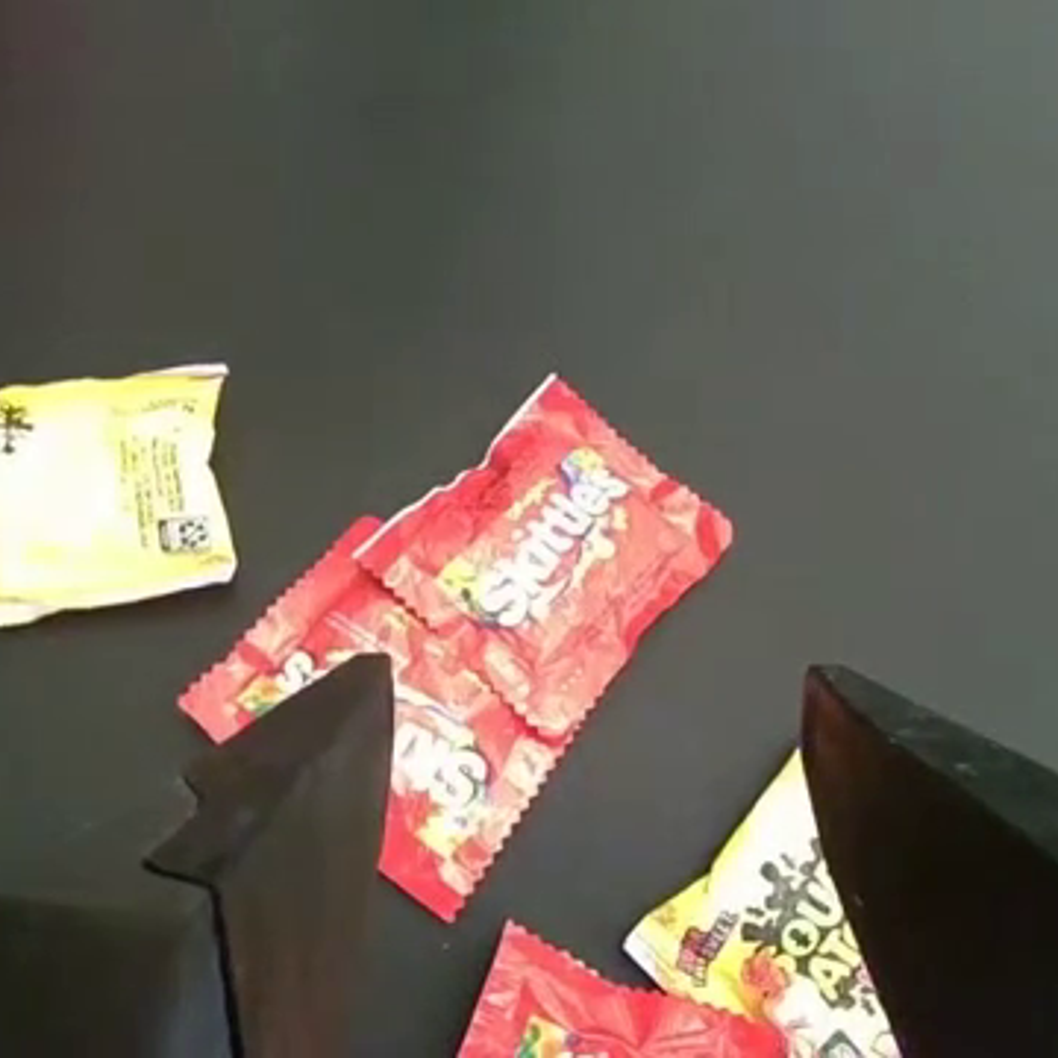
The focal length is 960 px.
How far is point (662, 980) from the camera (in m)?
0.220
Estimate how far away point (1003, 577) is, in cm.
27.6
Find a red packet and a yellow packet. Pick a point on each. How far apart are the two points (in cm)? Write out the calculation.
Red packet: pixel (545, 556), depth ~ 25.5 cm
Yellow packet: pixel (80, 495), depth ~ 24.4 cm
Offset in the image plane ~ 12.0 cm
Depth offset = 25.5 - 24.4 = 1.1 cm
Total distance = sqrt(offset in the image plane**2 + depth offset**2) = sqrt(12.0**2 + 1.1**2) = 12.1 cm
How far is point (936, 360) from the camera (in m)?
0.307
